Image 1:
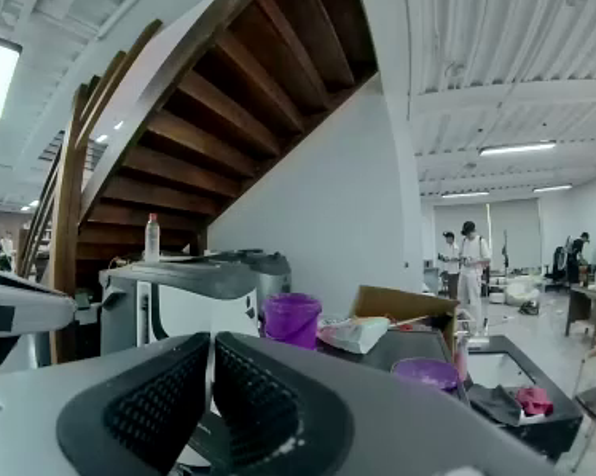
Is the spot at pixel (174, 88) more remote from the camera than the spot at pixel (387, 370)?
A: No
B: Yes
B

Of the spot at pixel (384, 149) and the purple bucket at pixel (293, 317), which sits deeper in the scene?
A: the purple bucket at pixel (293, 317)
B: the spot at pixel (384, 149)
B

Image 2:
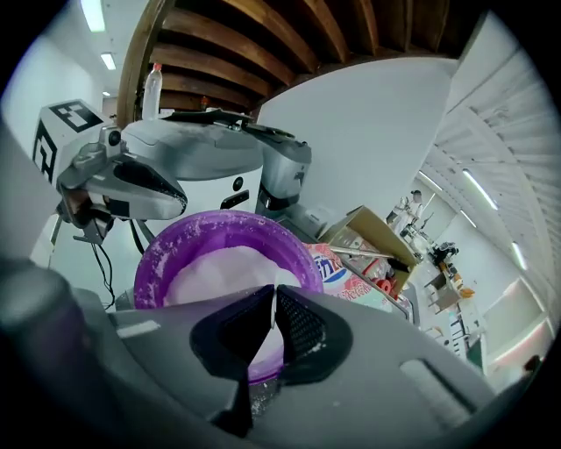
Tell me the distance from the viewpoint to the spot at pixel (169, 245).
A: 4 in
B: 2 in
A

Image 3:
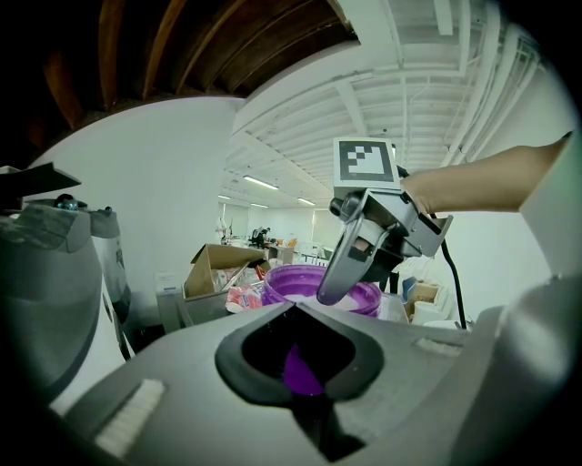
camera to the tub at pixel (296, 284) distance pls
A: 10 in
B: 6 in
A

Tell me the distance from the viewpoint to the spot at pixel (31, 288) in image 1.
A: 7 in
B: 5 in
B

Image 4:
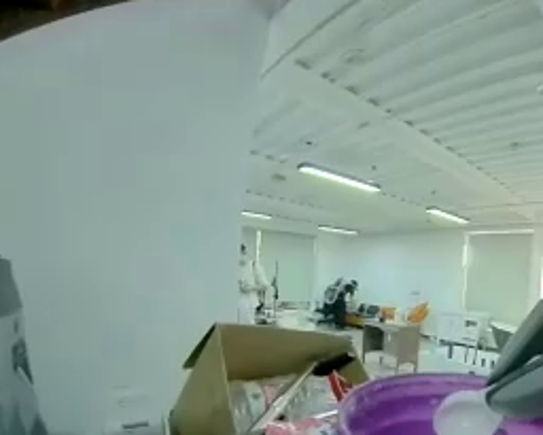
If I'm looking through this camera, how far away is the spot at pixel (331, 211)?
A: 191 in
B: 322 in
A

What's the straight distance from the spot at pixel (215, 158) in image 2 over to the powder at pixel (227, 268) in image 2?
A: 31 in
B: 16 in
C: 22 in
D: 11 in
D

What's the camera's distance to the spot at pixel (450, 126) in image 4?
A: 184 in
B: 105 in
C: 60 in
B

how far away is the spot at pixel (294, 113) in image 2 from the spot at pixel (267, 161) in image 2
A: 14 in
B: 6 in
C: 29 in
C

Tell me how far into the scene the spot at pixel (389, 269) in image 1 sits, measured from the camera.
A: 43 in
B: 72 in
B

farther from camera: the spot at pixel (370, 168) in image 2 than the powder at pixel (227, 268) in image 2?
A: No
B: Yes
B

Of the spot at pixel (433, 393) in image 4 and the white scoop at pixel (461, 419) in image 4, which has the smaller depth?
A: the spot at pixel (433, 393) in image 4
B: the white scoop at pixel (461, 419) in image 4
B

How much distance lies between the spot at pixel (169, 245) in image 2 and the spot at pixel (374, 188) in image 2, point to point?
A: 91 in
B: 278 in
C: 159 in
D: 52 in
D

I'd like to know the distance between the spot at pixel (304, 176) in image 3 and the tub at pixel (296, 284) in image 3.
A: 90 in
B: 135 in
B

